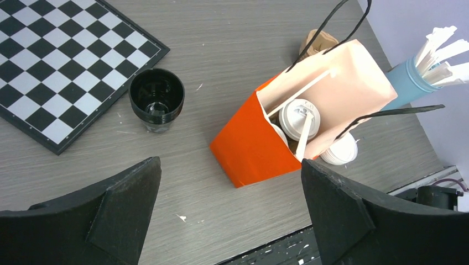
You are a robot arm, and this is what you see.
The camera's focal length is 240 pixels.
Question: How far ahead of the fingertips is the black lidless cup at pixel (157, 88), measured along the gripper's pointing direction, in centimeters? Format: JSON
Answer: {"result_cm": 27.1}

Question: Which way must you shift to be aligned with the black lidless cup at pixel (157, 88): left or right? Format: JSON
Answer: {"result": "left"}

